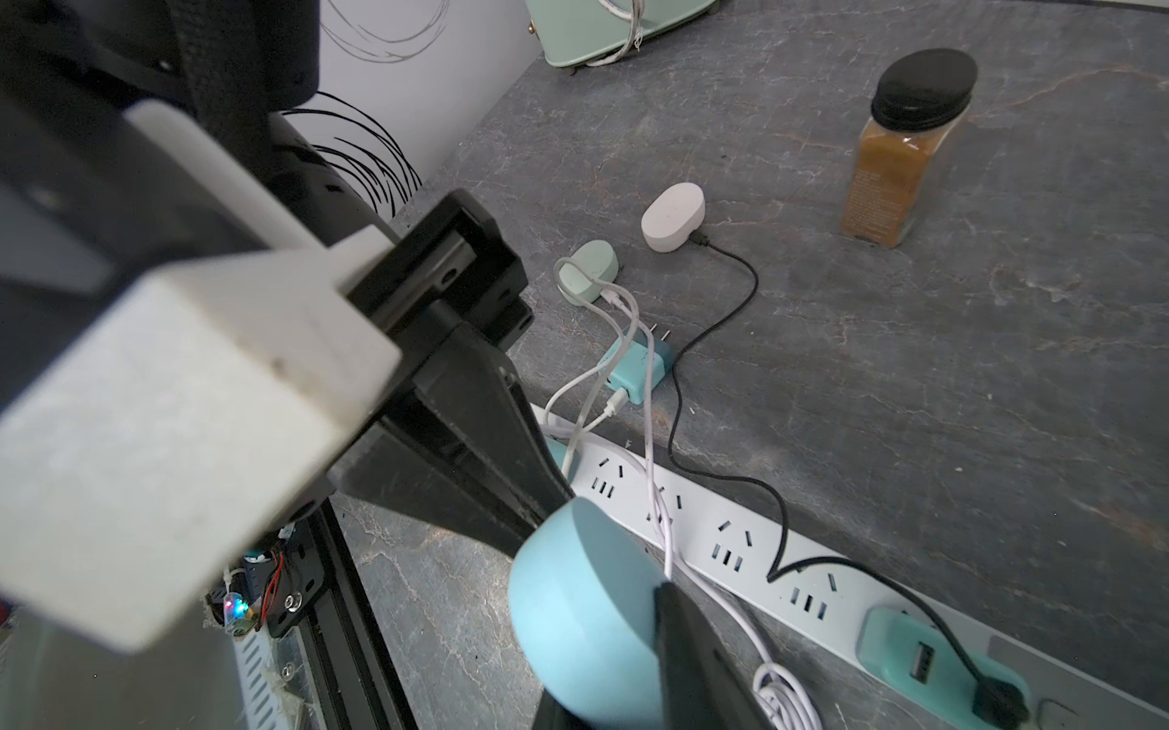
The plugged adapter @ 916,656 stays where it is. Does the power strip need to move up or down in the image to get there?

down

For the plugged adapter @ 916,656 to end up at the power strip, does it shift right or left?

left

With respect to the picture, does the white case @ 674,217 head down or up to reach the plugged adapter @ 916,656?

down

The plugged adapter @ 916,656: which way does the loose adapter @ 632,373 have to move to get there, right or left?

right

The white case @ 674,217 doesn't move. Which way, right or left, does the plugged adapter @ 916,656 need to travel in the image to reach it?

left

The loose adapter @ 632,373 won't move. To reach it, does the white case @ 674,217 go up or down in the image?

down

Is the white case @ 674,217 too wide for the fingers, given they open to 8.3 centimetres?

Nope.

